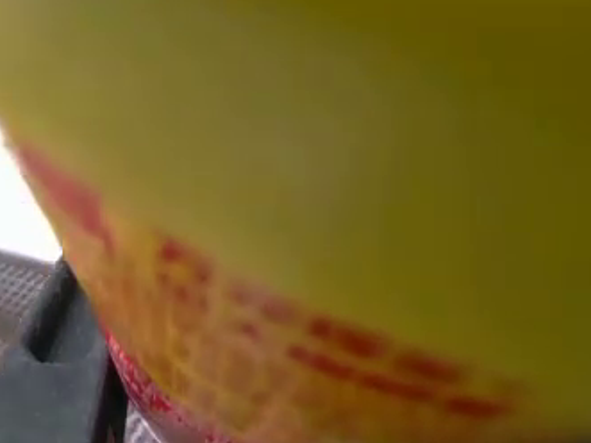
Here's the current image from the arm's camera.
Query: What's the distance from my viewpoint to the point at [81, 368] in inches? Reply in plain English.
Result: Roughly 3 inches.
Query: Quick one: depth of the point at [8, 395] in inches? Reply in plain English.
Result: It's roughly 3 inches from the lens.
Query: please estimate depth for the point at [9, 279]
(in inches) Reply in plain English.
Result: 19 inches from the camera.
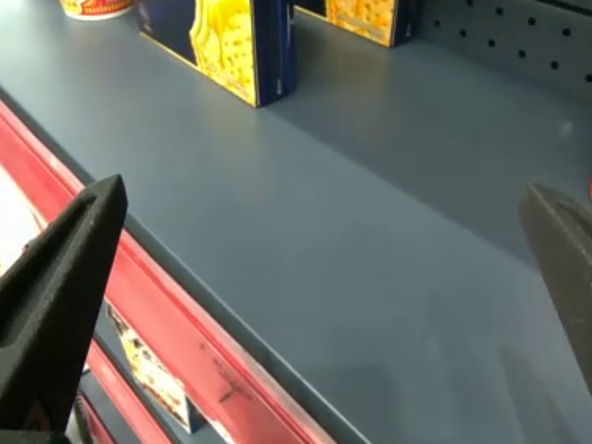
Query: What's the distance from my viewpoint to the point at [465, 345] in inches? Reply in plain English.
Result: Roughly 9 inches.
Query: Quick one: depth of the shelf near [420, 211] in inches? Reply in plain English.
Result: It's roughly 12 inches from the lens.
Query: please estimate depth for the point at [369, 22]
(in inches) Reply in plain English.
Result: 17 inches from the camera.
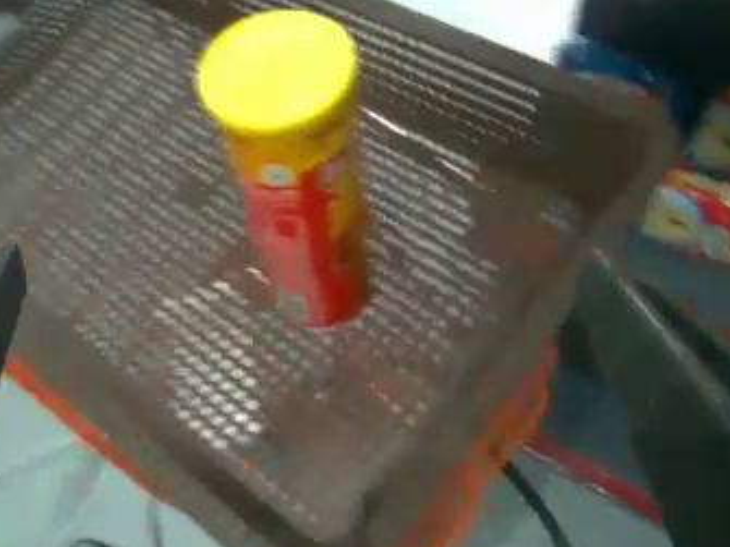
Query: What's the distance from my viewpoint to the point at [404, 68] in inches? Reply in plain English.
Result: Roughly 22 inches.
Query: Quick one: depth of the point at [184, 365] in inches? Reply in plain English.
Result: It's roughly 19 inches from the lens.
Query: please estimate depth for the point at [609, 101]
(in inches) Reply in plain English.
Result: 19 inches from the camera.
